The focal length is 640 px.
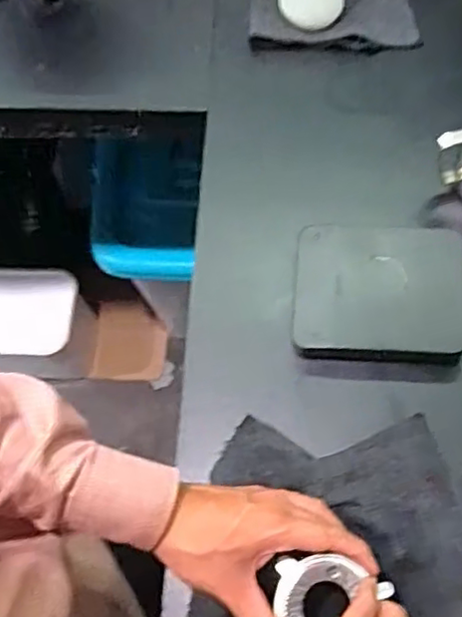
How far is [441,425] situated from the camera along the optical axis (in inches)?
21.40

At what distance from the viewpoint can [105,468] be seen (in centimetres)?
44.9

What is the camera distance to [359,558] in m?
0.45

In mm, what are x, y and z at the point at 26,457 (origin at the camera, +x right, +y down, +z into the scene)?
(-126, 96, 428)

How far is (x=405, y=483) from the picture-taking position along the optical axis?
52.3 cm

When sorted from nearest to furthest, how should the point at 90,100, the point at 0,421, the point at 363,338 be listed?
the point at 0,421 < the point at 363,338 < the point at 90,100

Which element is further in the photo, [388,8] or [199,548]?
[388,8]

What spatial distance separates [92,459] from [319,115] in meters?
0.47

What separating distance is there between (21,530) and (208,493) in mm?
136

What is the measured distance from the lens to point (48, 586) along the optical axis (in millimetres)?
425

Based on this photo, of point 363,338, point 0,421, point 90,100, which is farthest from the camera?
point 90,100

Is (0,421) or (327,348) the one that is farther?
(327,348)

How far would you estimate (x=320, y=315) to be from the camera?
0.58m

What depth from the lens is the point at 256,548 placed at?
44.5cm

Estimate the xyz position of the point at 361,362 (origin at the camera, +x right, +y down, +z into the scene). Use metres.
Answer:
(0.123, 0.051, 0.581)

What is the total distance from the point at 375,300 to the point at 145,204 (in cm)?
75.7

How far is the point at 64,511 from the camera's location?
0.44 metres

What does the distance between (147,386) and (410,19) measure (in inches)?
43.24

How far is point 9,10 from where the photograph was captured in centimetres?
81.9

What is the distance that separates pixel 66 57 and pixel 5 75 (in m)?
0.07

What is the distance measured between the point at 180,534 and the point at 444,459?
0.23 metres

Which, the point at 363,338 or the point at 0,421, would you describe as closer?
the point at 0,421

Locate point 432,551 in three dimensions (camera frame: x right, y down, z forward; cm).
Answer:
(16.5, 19.9, 49.5)
